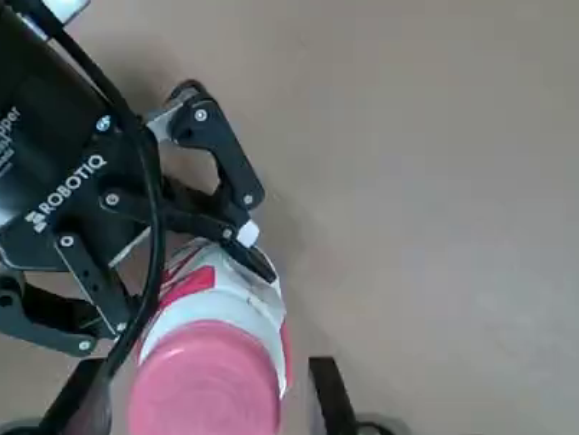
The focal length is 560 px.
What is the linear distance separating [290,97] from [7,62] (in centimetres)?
20.1

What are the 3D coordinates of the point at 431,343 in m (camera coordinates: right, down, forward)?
(0.085, 0.076, 0.351)

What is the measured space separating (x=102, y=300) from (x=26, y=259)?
30mm

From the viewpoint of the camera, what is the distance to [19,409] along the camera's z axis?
1.100 feet

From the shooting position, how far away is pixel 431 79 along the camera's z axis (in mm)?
341

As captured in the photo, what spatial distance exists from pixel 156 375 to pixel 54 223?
0.065 metres

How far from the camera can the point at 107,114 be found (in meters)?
0.177

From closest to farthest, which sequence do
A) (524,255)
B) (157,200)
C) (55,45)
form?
1. (157,200)
2. (55,45)
3. (524,255)

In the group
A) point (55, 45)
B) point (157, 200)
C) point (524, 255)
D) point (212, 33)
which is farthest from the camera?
point (524, 255)

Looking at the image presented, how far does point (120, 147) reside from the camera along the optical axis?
179 mm

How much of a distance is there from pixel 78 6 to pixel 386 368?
0.869 ft

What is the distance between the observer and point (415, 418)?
35.3 cm

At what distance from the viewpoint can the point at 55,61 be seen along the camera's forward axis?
168 mm

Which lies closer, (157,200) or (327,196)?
(157,200)

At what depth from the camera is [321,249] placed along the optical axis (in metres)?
0.342

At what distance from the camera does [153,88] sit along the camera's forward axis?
0.329 meters

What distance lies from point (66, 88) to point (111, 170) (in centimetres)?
3.0

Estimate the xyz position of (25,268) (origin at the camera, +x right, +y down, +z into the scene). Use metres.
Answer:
(-0.091, 0.018, 0.186)

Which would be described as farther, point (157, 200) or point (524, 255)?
point (524, 255)

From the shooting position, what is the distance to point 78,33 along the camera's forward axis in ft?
1.063

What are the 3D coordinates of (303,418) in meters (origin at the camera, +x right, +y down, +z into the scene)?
(0.007, 0.121, 0.347)

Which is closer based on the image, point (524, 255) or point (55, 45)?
point (55, 45)
